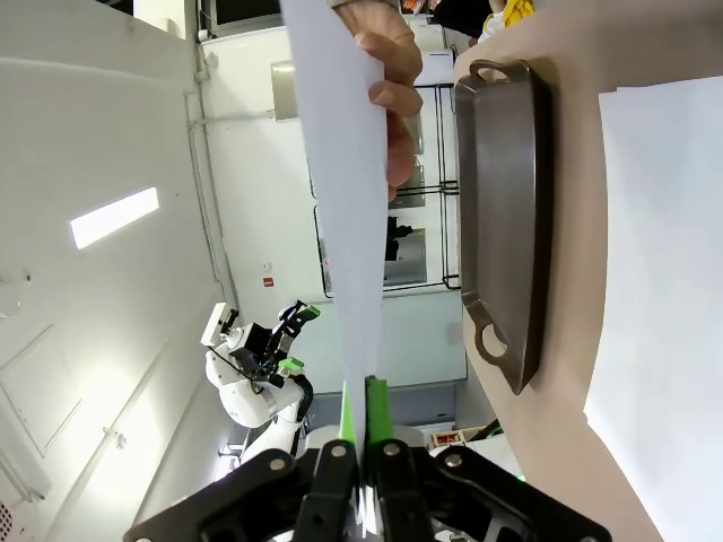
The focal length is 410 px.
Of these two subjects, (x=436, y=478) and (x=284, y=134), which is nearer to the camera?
(x=436, y=478)

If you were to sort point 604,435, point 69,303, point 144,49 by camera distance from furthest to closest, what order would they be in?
point 144,49 > point 69,303 > point 604,435

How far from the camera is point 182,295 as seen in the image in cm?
343.0

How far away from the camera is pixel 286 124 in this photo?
12.712ft

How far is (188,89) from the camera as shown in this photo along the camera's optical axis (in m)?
3.495

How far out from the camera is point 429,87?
3.676 meters

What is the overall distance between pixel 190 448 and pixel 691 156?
3.737 m

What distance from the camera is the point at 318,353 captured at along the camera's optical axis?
483.3cm

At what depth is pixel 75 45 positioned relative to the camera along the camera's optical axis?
1.733 metres

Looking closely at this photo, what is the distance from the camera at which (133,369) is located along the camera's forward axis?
2.499 meters

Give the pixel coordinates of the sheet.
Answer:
[340, 169]

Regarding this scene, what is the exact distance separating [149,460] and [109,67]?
2.810m

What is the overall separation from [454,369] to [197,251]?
130.35 inches

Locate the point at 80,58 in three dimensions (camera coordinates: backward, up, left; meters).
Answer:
(-1.827, 1.426, 1.795)

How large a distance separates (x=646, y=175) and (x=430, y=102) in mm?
3961

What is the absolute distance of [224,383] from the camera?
686 mm

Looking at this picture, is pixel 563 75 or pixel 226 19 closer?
pixel 563 75

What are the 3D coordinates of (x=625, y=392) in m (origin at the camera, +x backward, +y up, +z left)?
(-0.276, -0.088, -0.212)
